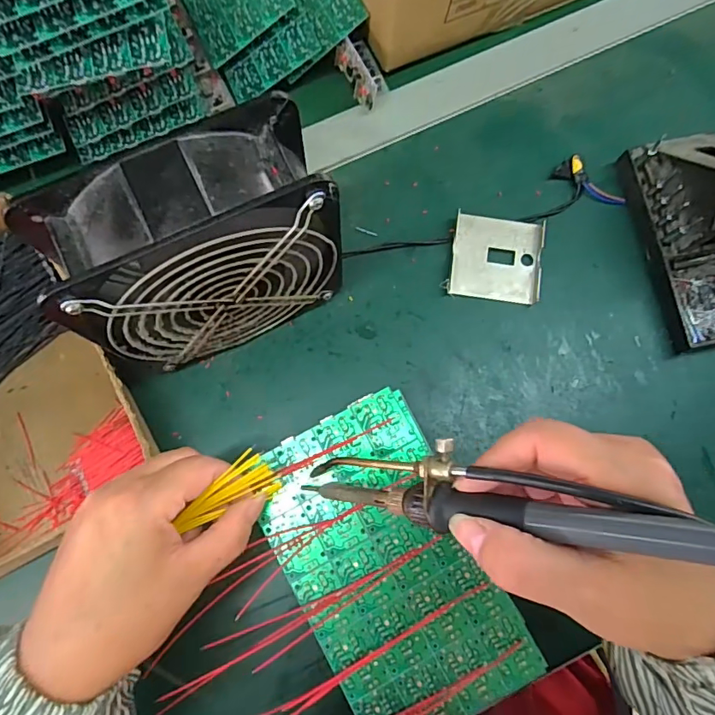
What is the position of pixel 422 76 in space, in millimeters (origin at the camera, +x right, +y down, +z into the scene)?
(55, -233, 432)

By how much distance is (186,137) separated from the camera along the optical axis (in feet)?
0.782

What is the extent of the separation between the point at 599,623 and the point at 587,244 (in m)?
0.305

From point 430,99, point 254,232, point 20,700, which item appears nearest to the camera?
point 20,700

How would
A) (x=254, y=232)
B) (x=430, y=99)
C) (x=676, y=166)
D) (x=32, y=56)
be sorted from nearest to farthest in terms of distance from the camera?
1. (x=254, y=232)
2. (x=32, y=56)
3. (x=676, y=166)
4. (x=430, y=99)

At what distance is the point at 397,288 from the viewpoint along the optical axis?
0.380 m

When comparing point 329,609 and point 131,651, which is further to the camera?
point 329,609

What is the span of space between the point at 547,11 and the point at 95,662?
22.65 inches

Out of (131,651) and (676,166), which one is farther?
(676,166)

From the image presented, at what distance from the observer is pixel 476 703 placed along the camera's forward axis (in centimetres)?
24.7

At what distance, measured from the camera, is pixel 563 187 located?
0.406 meters

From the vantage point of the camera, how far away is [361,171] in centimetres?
40.4

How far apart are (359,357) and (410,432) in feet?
0.324

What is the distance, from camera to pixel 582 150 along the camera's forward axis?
417 millimetres

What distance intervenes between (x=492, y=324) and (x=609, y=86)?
0.792ft

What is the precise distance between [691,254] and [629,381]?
4.23 inches

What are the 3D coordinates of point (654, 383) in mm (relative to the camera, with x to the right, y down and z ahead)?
(224, 21, 368)

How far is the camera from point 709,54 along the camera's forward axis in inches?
17.62

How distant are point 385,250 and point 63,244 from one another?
0.729 feet

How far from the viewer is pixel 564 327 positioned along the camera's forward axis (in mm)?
379

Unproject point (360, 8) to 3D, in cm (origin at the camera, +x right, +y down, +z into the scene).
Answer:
(0.3, -27.0, 40.8)

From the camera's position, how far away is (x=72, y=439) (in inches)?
13.65

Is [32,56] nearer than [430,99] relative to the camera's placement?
Yes
